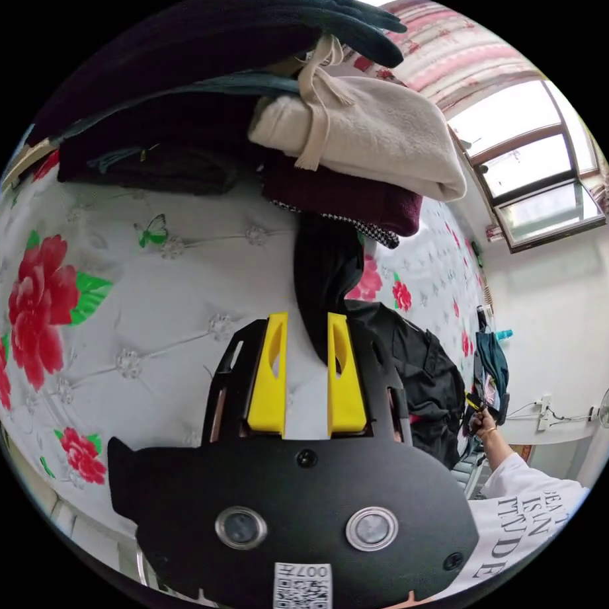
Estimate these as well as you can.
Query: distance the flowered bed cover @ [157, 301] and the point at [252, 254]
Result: It's about 13.9 centimeters.
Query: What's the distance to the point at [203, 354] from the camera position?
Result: Around 19.2 centimeters.
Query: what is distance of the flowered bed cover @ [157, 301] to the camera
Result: Approximately 17.7 centimeters.
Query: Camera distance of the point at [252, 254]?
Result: The camera is 25.1 centimeters from the point at [252, 254].
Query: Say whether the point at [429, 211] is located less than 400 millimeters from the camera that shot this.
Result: no
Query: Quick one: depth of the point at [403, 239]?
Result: Close to 49.6 centimeters.
